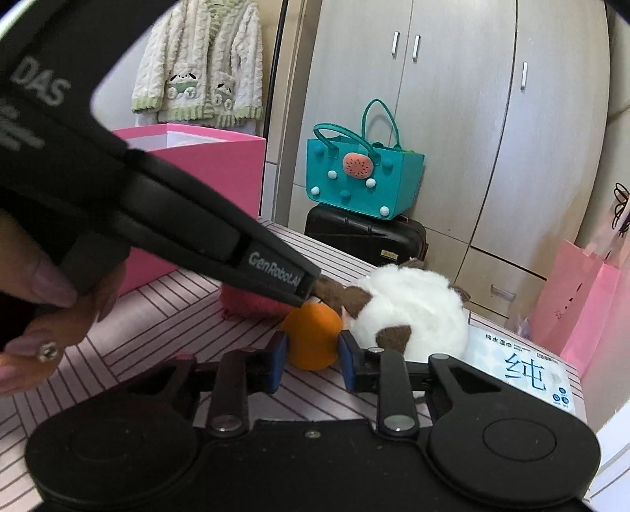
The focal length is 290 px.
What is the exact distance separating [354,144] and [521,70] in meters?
0.61

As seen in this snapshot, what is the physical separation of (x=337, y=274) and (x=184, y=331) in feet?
0.52

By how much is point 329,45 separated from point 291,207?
0.69 meters

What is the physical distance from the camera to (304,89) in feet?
3.50

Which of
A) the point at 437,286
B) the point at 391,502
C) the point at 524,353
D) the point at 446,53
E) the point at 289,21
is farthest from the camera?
the point at 289,21

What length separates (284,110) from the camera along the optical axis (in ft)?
3.81

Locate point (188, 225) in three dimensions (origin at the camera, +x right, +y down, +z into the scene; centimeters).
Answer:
(-2.7, -1.1, 6.1)

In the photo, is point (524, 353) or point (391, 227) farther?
point (391, 227)

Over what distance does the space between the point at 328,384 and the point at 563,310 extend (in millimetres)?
642

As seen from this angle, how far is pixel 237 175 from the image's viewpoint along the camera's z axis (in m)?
0.26

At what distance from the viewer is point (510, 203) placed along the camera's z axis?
748mm

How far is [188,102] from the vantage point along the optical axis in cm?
91.9

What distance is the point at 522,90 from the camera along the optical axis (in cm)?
58.2

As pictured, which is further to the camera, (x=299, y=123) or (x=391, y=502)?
(x=299, y=123)

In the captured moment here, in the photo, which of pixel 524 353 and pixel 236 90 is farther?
pixel 236 90

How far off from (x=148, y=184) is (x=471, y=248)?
1.00 m

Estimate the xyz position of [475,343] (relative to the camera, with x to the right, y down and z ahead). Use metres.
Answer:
(0.132, 0.057, 0.207)

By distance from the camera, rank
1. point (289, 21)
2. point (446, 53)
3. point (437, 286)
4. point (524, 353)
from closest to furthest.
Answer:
point (437, 286)
point (524, 353)
point (446, 53)
point (289, 21)

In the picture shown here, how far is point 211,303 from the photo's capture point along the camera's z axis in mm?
221

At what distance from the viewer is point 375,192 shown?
0.79m

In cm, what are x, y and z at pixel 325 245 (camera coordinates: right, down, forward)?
(1.5, -3.1, 33.9)

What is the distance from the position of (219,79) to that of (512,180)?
3.762ft

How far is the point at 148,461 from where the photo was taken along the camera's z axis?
0.132 feet
